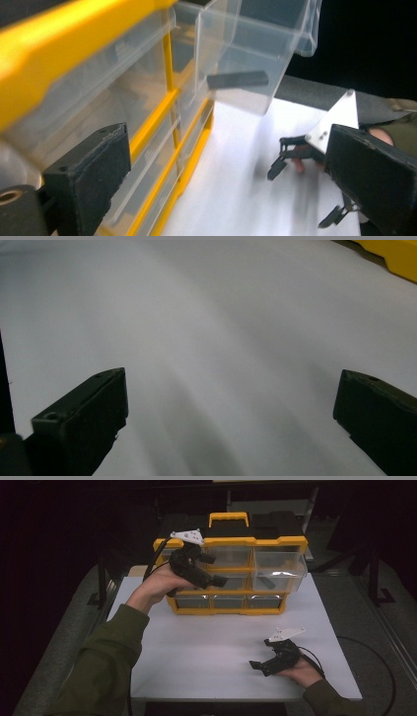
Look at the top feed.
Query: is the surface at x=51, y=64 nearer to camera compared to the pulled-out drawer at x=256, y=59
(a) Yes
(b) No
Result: a
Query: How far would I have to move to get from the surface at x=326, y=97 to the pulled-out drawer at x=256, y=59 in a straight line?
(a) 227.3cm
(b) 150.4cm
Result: b
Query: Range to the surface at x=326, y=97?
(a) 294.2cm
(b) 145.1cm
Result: b
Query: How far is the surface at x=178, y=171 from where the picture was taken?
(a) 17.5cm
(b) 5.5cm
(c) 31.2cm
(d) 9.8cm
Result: c
